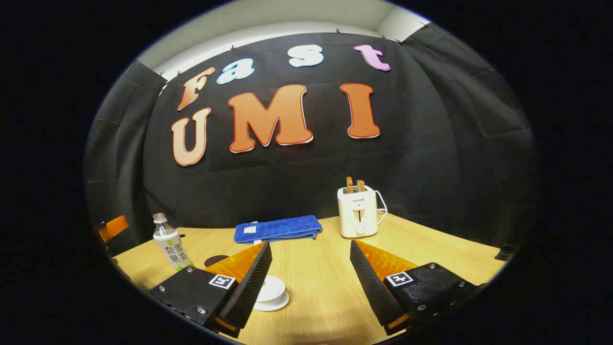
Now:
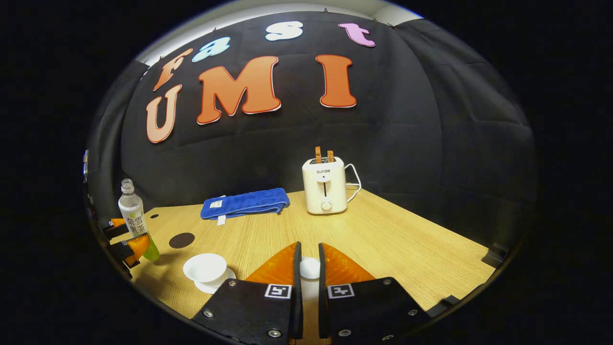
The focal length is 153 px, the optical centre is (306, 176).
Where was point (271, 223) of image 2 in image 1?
[309, 247]
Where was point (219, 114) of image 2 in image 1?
[253, 143]
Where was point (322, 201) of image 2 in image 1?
[357, 226]
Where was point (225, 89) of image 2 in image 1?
[257, 118]
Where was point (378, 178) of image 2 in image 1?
[401, 203]
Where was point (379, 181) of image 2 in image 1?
[403, 205]
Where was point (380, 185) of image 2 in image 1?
[404, 208]
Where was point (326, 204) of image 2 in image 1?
[361, 229]
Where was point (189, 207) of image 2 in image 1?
[219, 230]
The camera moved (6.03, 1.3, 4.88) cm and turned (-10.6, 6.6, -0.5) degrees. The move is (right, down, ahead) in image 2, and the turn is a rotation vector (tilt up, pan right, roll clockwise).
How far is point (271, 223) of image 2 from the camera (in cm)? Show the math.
Match in image 1: (309, 247)
Lens distortion: too large to triangulate
Depth: about 44.5 cm
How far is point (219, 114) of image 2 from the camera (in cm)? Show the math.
Match in image 1: (253, 143)
Lens distortion: too large to triangulate
Depth: about 53.5 cm
